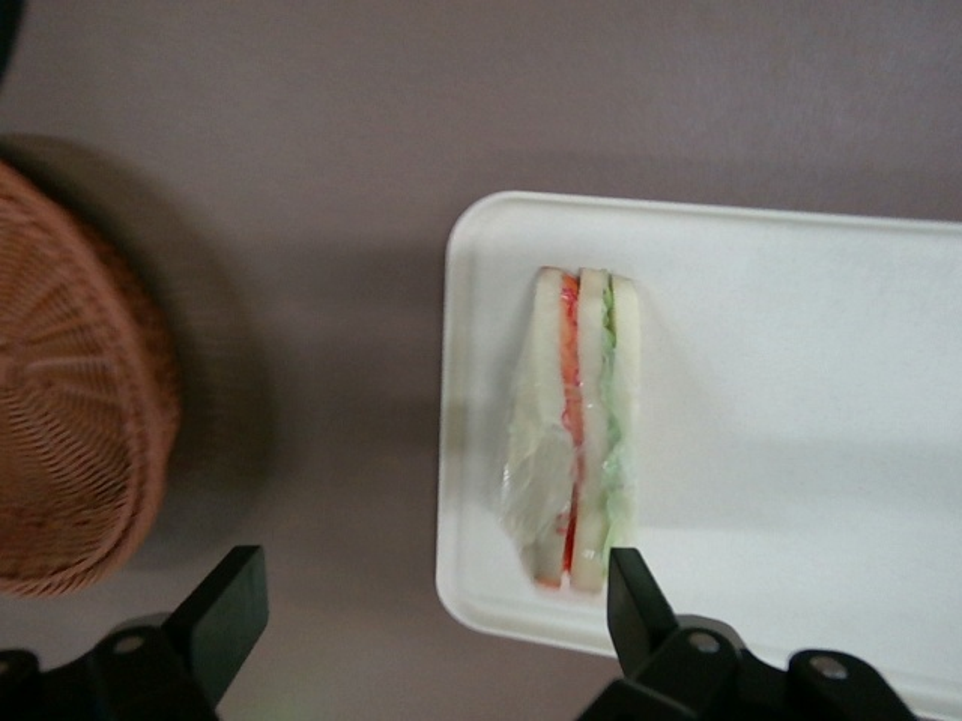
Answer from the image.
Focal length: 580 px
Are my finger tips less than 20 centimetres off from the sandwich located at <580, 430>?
yep

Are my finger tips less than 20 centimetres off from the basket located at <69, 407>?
nope

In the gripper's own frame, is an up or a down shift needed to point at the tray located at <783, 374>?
up

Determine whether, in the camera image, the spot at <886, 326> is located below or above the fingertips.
above

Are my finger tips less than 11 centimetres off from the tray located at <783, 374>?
nope

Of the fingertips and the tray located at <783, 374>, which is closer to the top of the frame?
the tray located at <783, 374>

